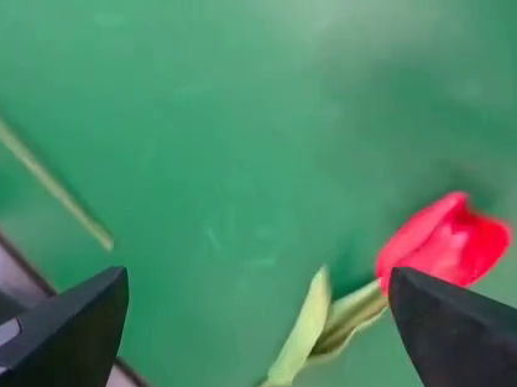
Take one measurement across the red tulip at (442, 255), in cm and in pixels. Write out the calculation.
Real span ~ 3.2 cm
Endpoints: (408, 221), (471, 283)
Apparent span = sqrt((471 - 408)**2 + (283 - 221)**2) = 88 px
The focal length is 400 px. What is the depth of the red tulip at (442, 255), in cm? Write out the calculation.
Depth = focal length * real span / apparent span = 400 * 3.2 / 88 = 14.5 cm
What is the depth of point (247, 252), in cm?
23.5
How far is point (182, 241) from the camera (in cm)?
26.0
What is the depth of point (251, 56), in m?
0.185
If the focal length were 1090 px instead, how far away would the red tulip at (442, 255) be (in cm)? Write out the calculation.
Depth = focal length * real span / apparent span = 1090 * 3.2 / 88 = 39.6 cm
